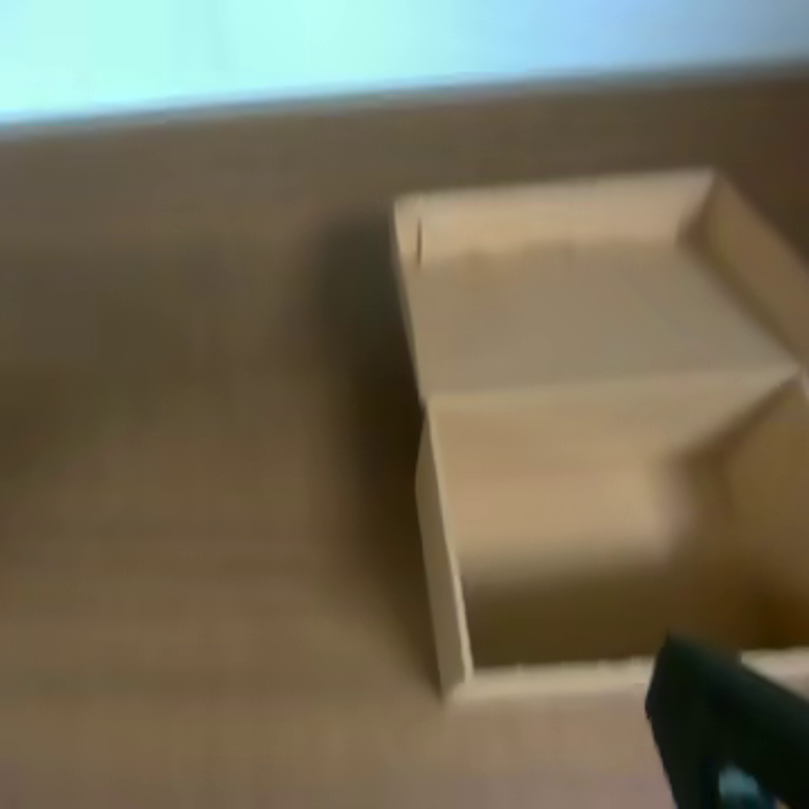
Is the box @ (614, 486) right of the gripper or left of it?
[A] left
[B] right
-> [B] right
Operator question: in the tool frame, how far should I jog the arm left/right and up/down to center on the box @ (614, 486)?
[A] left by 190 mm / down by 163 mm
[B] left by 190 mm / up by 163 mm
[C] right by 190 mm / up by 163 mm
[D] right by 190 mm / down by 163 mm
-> [D] right by 190 mm / down by 163 mm
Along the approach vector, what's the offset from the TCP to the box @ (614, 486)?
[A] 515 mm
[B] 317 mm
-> [B] 317 mm
